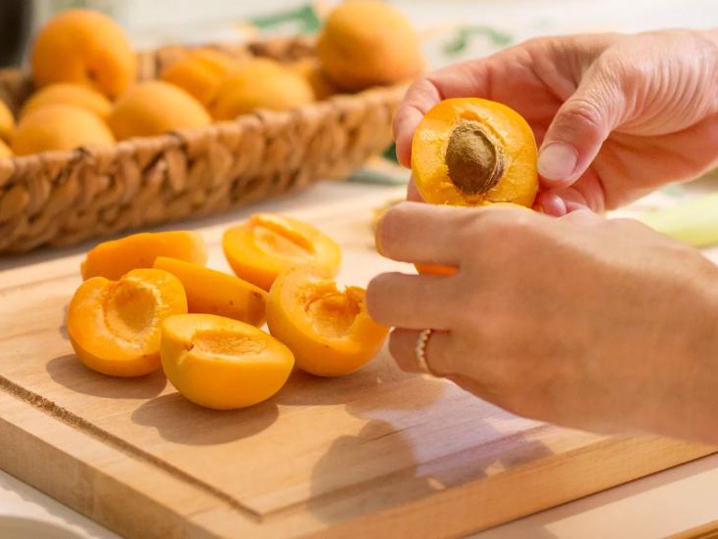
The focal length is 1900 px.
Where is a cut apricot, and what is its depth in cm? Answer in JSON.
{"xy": [222, 361], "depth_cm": 66.3}
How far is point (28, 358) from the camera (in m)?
0.71
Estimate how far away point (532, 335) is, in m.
0.61
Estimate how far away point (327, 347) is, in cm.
69.0
